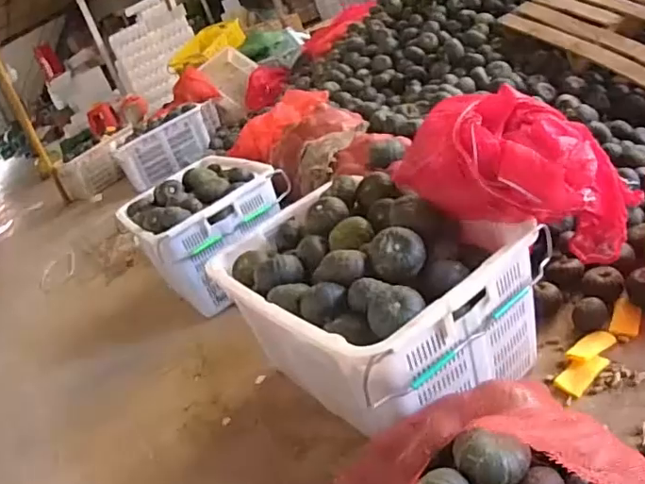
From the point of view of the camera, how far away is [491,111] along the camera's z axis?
1.065 metres

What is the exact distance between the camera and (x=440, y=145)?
3.562 feet

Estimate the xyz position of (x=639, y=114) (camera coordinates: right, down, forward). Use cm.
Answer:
(101.5, -45.5, 166.7)

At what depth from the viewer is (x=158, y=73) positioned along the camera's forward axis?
4.543 metres

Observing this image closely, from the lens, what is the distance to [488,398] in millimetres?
848

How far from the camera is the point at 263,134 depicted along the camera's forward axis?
7.076ft

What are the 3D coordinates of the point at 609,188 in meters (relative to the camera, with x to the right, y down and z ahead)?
(0.537, -0.117, 1.002)

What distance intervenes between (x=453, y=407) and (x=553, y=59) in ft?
5.356

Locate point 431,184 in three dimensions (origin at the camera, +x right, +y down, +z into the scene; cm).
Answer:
(20.7, -11.3, 110.3)

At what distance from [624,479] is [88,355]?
1623 mm

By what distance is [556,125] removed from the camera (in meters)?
1.037

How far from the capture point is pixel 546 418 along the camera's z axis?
0.798 metres

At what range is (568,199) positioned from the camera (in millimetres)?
974

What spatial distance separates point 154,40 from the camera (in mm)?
4642

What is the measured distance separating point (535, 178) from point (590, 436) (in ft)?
1.484
